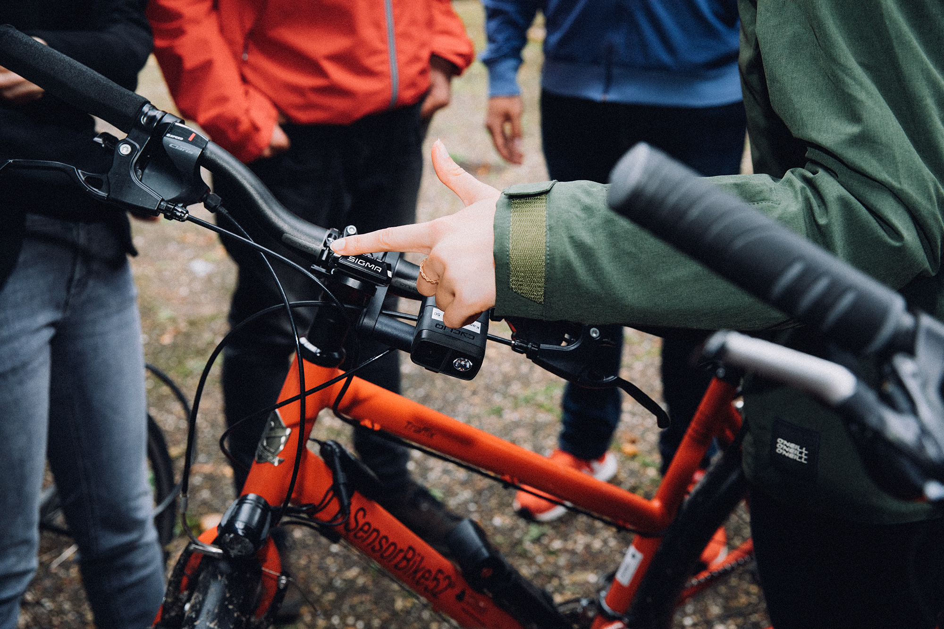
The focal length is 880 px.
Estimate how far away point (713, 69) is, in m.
1.412
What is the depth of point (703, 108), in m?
1.415
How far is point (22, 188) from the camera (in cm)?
95.0
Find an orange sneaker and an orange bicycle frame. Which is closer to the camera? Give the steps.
Orange sneaker: pixel (552, 508), depth ~ 166.7 cm
Orange bicycle frame: pixel (488, 459), depth ~ 102.8 cm
Depths: 102.8 < 166.7
Answer: orange bicycle frame
